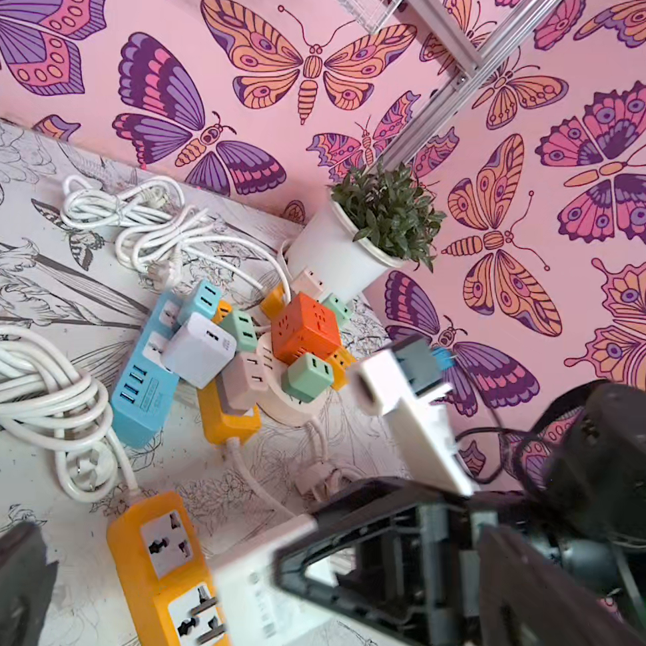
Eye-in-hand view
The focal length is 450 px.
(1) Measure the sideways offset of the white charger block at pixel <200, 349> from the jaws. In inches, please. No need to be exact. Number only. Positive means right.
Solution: -2
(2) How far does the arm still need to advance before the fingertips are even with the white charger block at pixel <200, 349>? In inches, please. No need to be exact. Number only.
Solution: 11
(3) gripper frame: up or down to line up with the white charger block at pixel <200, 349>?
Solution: down
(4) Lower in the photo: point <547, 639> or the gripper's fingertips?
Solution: point <547, 639>
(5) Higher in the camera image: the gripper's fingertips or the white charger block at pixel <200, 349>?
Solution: the white charger block at pixel <200, 349>
